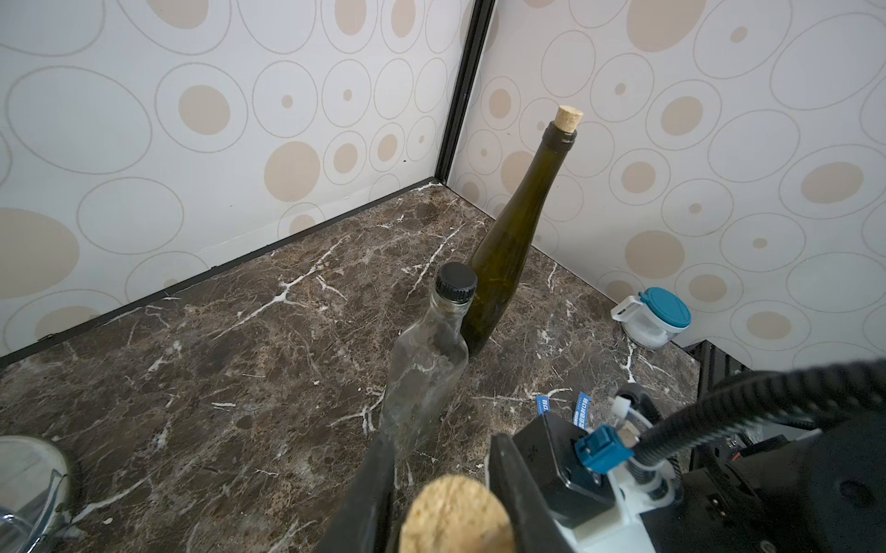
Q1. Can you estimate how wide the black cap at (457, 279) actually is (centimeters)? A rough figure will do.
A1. Something like 3 cm.

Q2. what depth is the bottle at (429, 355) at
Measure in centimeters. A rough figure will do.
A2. About 25 cm from the camera.

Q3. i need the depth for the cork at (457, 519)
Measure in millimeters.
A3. 63 mm from the camera.

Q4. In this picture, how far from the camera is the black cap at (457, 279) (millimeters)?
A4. Its depth is about 210 mm.

